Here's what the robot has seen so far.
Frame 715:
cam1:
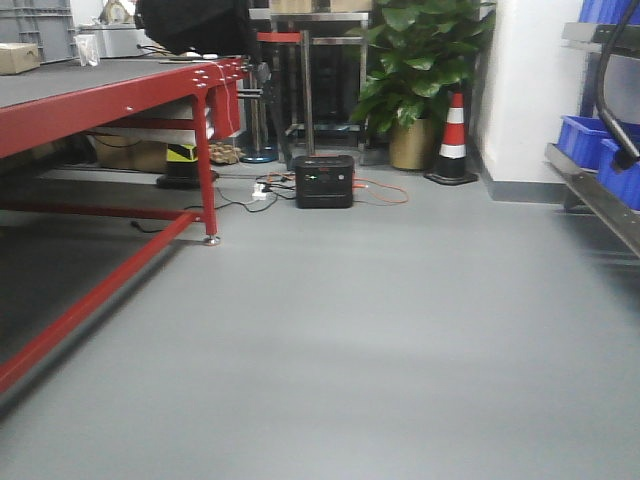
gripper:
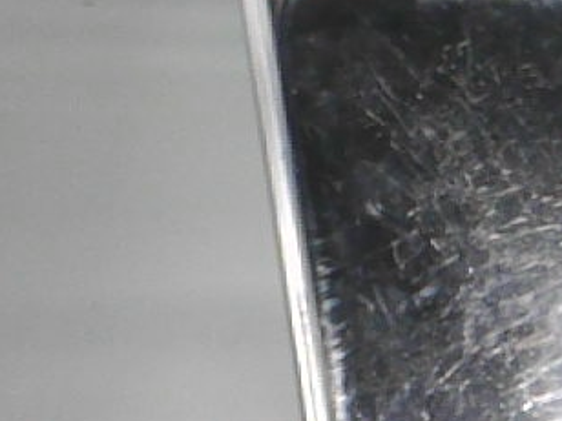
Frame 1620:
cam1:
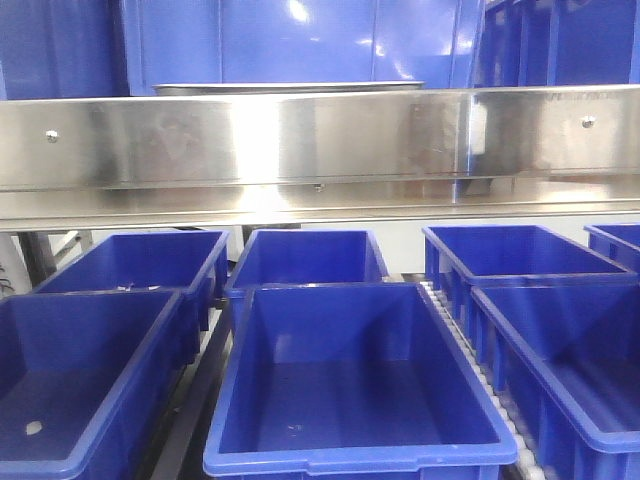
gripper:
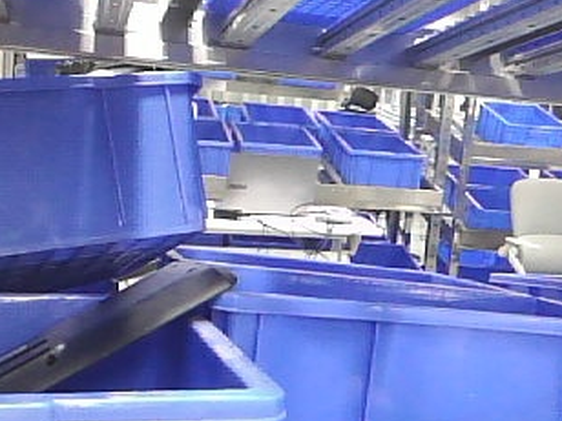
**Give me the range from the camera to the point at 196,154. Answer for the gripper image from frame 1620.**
1.04 metres, roughly.

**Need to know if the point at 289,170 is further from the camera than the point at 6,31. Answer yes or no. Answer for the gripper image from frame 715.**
No

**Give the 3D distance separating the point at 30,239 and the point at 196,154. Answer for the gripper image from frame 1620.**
Around 0.21 metres, point to point.

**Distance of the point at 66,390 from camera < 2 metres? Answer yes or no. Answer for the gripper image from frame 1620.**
Yes

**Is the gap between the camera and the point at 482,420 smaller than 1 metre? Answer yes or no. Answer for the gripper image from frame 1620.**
Yes

